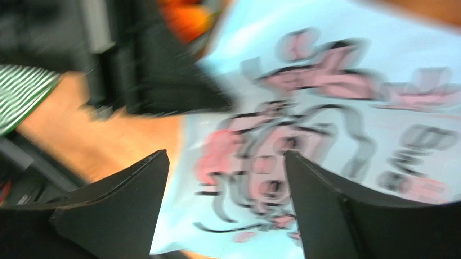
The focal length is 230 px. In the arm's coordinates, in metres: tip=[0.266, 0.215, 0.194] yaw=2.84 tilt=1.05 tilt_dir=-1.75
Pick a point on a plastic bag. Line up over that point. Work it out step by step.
Plastic bag: pixel (378, 123)
Where the gripper would land: (253, 160)
Gap right in the picture: about 0.142 m
Gap up in the picture: about 0.037 m
Picture right, in the arm's axes = (cos(yaw), sin(yaw)) = (cos(2.84), sin(2.84)) = (-0.955, 0.297)
Picture up, in the arm's axes = (-sin(yaw), cos(yaw)) = (-0.297, -0.955)
Move = gap right * picture right + gap up * picture up = 0.142 * (-0.955, 0.297) + 0.037 * (-0.297, -0.955) = (-0.147, 0.007) m
New position = tip + move = (0.266, 0.215) + (-0.147, 0.007) = (0.119, 0.222) m
Distance to move = sqrt((-0.147)^2 + 0.007^2) = 0.147 m
Lined up before the move (within 0.02 m)? 0.147 >= 0.02, so no
